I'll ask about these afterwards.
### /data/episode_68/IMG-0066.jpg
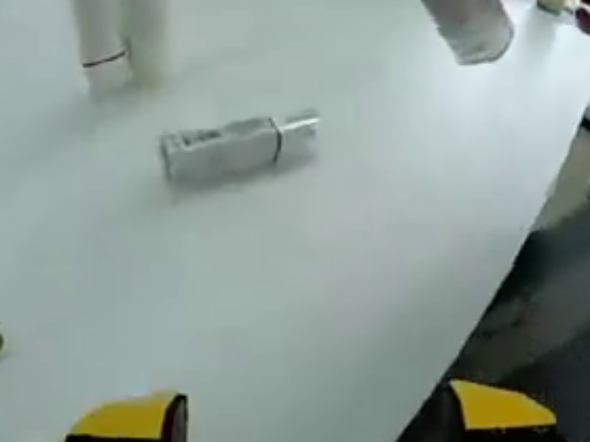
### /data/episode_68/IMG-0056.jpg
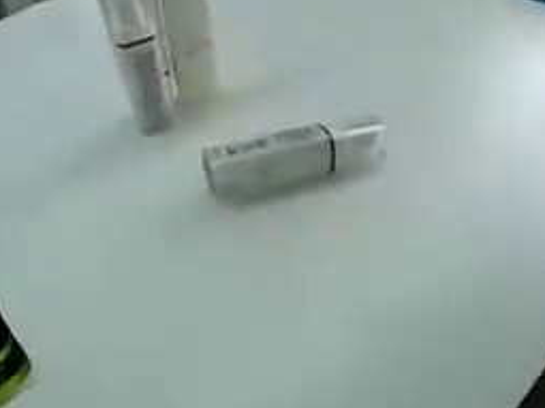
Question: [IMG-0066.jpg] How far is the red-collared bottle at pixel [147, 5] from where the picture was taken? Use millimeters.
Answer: About 335 mm.

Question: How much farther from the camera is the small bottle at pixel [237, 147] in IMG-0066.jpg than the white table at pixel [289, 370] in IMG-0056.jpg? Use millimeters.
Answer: 98 mm.

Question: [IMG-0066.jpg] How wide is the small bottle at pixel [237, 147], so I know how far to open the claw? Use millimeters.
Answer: About 42 mm.

